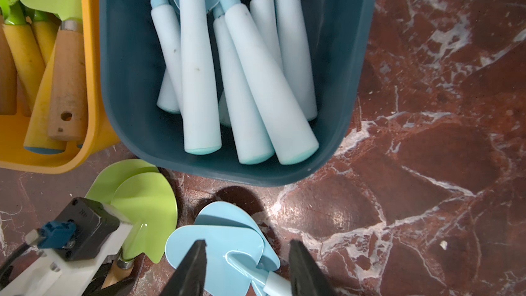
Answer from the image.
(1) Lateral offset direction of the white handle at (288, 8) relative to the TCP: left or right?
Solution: right
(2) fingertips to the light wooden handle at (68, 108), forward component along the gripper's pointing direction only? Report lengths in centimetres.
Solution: 8 centimetres
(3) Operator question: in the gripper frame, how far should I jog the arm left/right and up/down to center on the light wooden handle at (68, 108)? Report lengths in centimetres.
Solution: left by 14 centimetres, then up by 3 centimetres
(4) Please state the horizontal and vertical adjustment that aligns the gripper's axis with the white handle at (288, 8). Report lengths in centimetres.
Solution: right by 3 centimetres, then up by 9 centimetres
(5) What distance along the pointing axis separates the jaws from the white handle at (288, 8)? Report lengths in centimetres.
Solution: 11 centimetres
